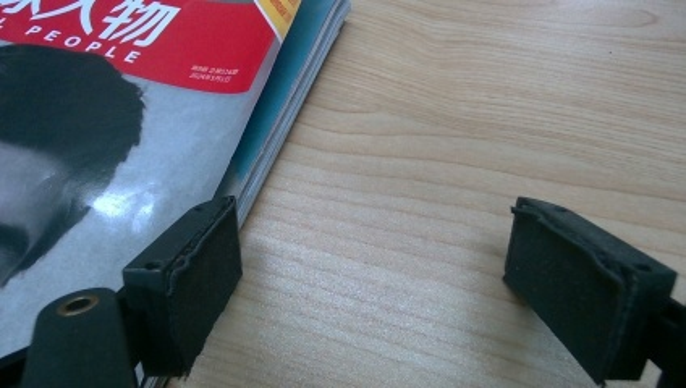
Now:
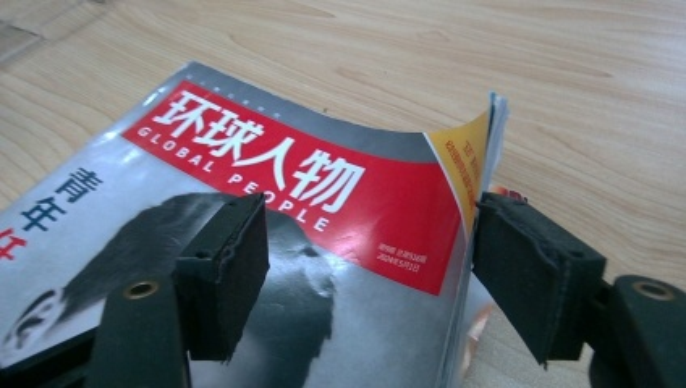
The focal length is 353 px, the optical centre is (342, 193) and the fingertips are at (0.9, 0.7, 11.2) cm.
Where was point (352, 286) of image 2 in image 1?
[163, 101]
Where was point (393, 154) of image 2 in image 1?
out of view
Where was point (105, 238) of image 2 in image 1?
out of view
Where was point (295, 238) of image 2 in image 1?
[102, 73]
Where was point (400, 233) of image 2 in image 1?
[213, 55]
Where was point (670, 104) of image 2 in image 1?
out of view
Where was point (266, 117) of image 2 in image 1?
out of view
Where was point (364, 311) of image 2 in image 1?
[174, 118]
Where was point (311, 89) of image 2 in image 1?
out of view
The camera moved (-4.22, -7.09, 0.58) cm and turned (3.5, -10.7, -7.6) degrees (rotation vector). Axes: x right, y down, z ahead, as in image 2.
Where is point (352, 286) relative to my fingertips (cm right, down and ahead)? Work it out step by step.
Match in image 1: (163, 101)
Lens distortion: small
With the camera's turn undone = (163, 101) rotated by (-3.5, 10.7, 7.6) degrees = (252, 112)
Disparity in y = 112 − 286 = -174 px
Pixels from centre = 112 − 193 = -81 px
Depth = (focal length × move down − pixels from centre × move ahead) ÷ disparity = (353 × (-7.09) − (-81) × 0.58) ÷ (-174) = (-2502.77 − (-46.98)) ÷ (-174) = -2455.79 ÷ (-174) = 14.1 cm
Right of the camera = (x − centre x) × depth ÷ focal length = (352 − 342) × 14.1 ÷ 353 = 0.4 cm
Down from the camera = (y − centre y) × depth ÷ focal length = (286 − 193) × 14.1 ÷ 353 = 3.7 cm
From the fingertips = (right, down, depth) − fingertips = (0.4, 3.7, 14.1) − (0.9, 0.7, 11.2) = (-0.5, 3.0, 2.9) cm
Would the fingertips close on that exact spot? no
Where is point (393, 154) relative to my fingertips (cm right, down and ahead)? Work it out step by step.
Match in image 1: out of view, so can't triangulate
Depth ≈ 17.5 cm
Right of the camera = (x − centre x) × depth ÷ focal length = (393 − 342) × 17.5 ÷ 353 = 2.5 cm
Down from the camera = (y − centre y) × depth ÷ focal length = (154 − 193) × 17.5 ÷ 353 = -1.9 cm
From the fingertips = (right, down, depth) − fingertips = (2.5, -1.9, 17.5) − (0.9, 0.7, 11.2) = (1.6, -2.6, 6.3) cm
Would the fingertips close on that exact spot? no
